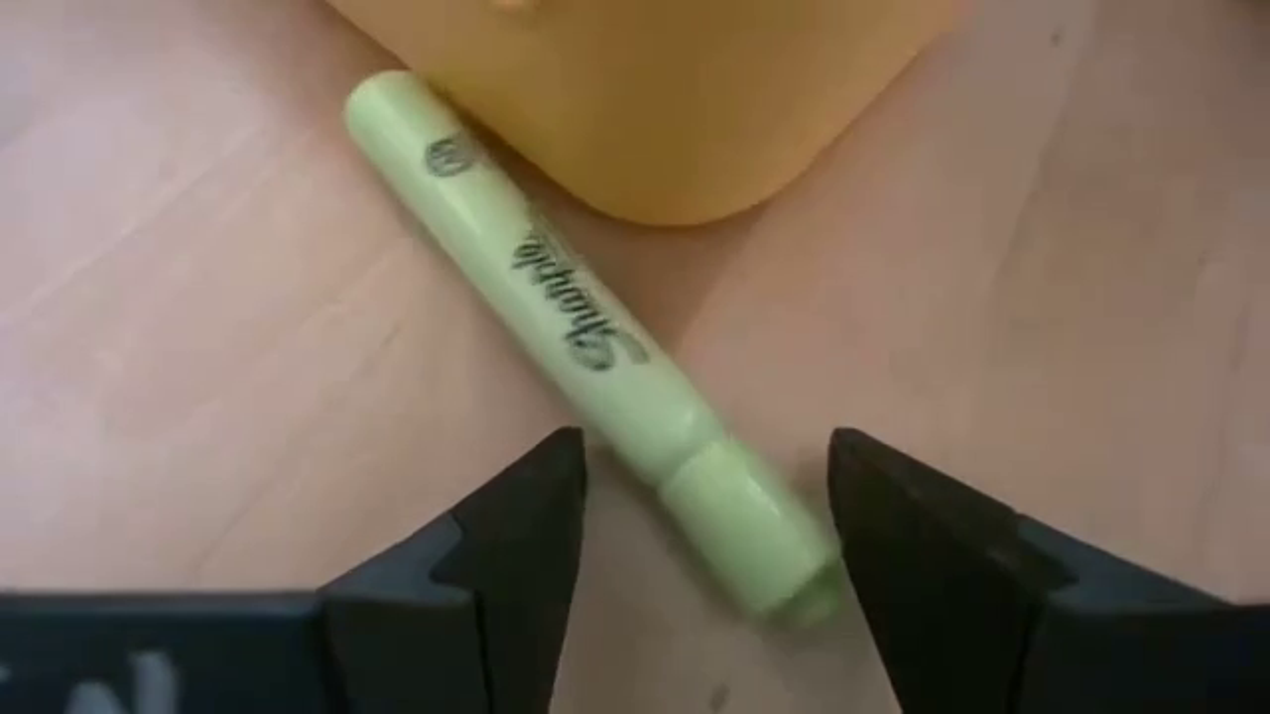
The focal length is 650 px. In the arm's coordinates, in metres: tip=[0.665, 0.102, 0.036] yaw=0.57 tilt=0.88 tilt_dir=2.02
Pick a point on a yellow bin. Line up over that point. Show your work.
Yellow bin: at (655, 82)
Going straight down, the gripper lands at: (699, 468)
Error right in the image ≈ -0.015 m
Error up in the image ≈ 0.038 m
Image right, in the arm's axes = (cos(yaw), sin(yaw)) = (cos(0.57), sin(0.57)) = (0.842, 0.540)
Image up, in the arm's axes = (-sin(yaw), cos(yaw)) = (-0.540, 0.842)
Move = error right * image right + error up * image up = -0.015 * (0.842, 0.540) + 0.038 * (-0.540, 0.842) = (-0.033, 0.024) m
New position = tip + move = (0.665, 0.102) + (-0.033, 0.024) = (0.632, 0.126) m
Distance to move = sqrt((-0.033)^2 + 0.024^2) = 0.041 m
Lined up already (within 0.02 m)? 0.041 >= 0.02, so no
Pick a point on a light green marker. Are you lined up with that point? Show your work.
Light green marker: at (578, 338)
Going straight down, the gripper lands at: (699, 468)
Error right in the image ≈ -0.022 m
Error up in the image ≈ 0.015 m
Image right, in the arm's axes = (cos(yaw), sin(yaw)) = (cos(0.57), sin(0.57)) = (0.842, 0.540)
Image up, in the arm's axes = (-sin(yaw), cos(yaw)) = (-0.540, 0.842)
Move = error right * image right + error up * image up = -0.022 * (0.842, 0.540) + 0.015 * (-0.540, 0.842) = (-0.027, 0.001) m
New position = tip + move = (0.665, 0.102) + (-0.027, 0.001) = (0.638, 0.103) m
Distance to move = sqrt((-0.027)^2 + 0.001^2) = 0.027 m
Lined up (within 0.02 m)? 0.027 >= 0.02, so no
